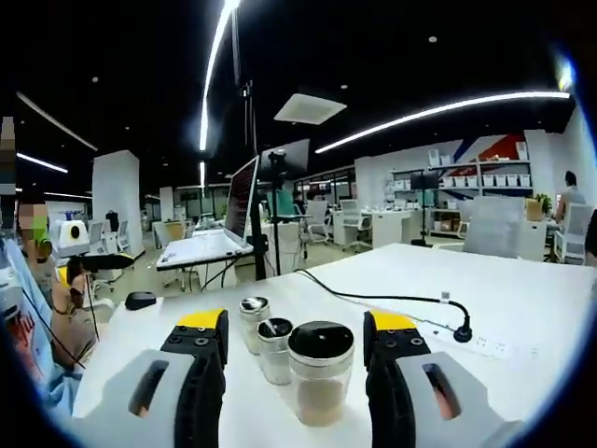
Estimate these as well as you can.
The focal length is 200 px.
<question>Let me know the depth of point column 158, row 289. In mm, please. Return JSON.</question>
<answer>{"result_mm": 2060}</answer>
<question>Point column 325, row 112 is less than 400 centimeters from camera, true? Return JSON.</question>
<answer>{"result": true}</answer>
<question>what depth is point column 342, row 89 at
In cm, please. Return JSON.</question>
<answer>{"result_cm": 239.3}</answer>
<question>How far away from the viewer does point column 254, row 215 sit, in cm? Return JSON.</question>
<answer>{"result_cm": 66.5}</answer>
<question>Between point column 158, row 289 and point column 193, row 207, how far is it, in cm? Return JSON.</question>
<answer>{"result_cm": 316.7}</answer>
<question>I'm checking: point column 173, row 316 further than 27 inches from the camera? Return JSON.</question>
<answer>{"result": false}</answer>
